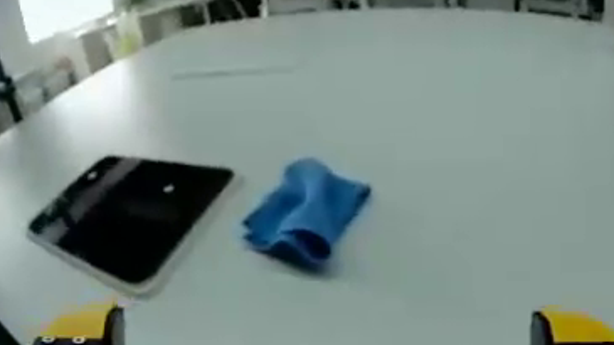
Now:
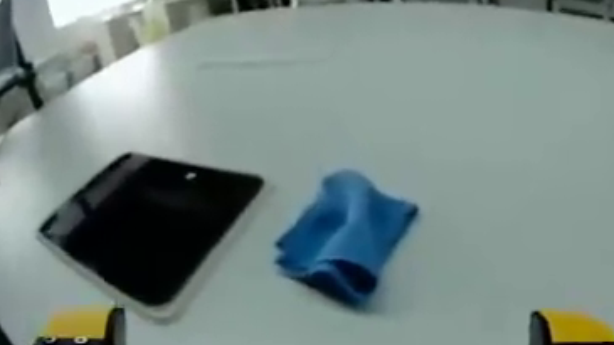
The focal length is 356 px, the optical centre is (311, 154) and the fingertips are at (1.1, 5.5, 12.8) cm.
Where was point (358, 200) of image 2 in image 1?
[316, 182]
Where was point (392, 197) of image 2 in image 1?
[347, 179]
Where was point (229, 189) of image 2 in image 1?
[202, 181]
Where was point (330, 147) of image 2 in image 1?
[294, 141]
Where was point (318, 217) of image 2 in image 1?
[280, 199]
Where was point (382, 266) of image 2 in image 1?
[337, 240]
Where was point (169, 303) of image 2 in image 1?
[148, 280]
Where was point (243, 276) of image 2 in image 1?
[214, 254]
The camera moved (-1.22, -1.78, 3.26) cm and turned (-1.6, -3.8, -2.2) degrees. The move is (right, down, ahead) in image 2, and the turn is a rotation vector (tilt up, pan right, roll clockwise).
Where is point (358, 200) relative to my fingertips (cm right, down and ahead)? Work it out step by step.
Match in image 1: (316, 182)
Lens distortion: small
With the camera's turn undone = (316, 182) rotated by (1.6, 3.8, 2.2) degrees = (339, 173)
Parallax in y = 173 - 200 = -27 px
Pixels from centre = 173 - 154 = 19 px
Depth = (focal length * move down - pixels from centre * move ahead) / parallax = (356 * (-1.78) - 19 * 3.26) / (-27) = (-633.68 - 61.94) / (-27) = -695.62 / (-27) = 25.8 cm
Right of the camera = (x - centre x) * depth / focal length = (358 - 311) * 25.8 / 356 = 3.4 cm
Down from the camera = (y - centre y) * depth / focal length = (200 - 154) * 25.8 / 356 = 3.3 cm
Offset = (right, down, depth) - fingertips = (3.4, 3.3, 25.8) - (1.1, 5.5, 12.8) = (2.3, -2.2, 13.0) cm
Would the fingertips close on that exact spot? no
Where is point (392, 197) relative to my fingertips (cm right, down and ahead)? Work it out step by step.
Match in image 1: (347, 179)
Lens distortion: small
With the camera's turn undone = (347, 179) rotated by (1.6, 3.8, 2.2) degrees = (370, 171)
Parallax in y = 171 - 197 = -26 px
Pixels from centre = 171 - 154 = 17 px
Depth = (focal length * move down - pixels from centre * move ahead) / parallax = (356 * (-1.78) - 17 * 3.26) / (-26) = (-633.68 - 55.42) / (-26) = -689.1 / (-26) = 26.5 cm
Right of the camera: about 6.2 cm
Down from the camera: about 3.3 cm
Offset = (right, down, depth) - fingertips = (6.2, 3.3, 26.5) - (1.1, 5.5, 12.8) = (5.1, -2.2, 13.7) cm
Would the fingertips close on that exact spot? no
